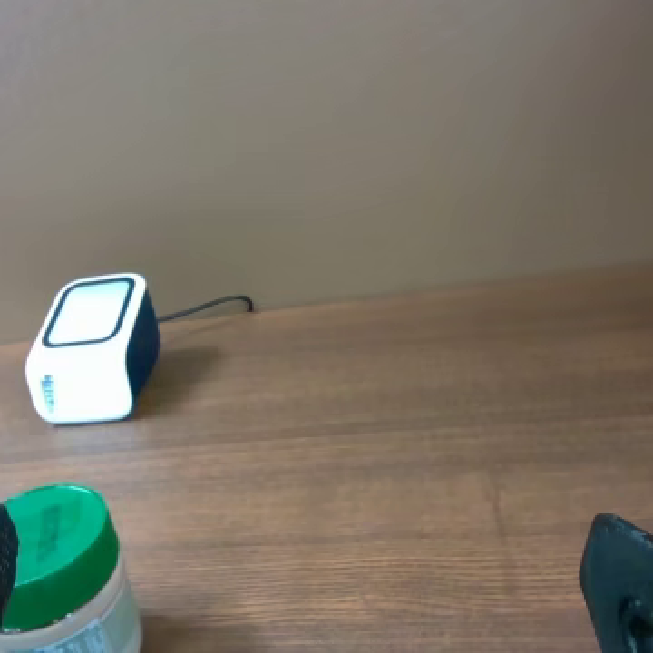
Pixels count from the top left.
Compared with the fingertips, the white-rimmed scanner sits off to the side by 16.9 centimetres to the left.
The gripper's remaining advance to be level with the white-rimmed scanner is 35.0 centimetres.
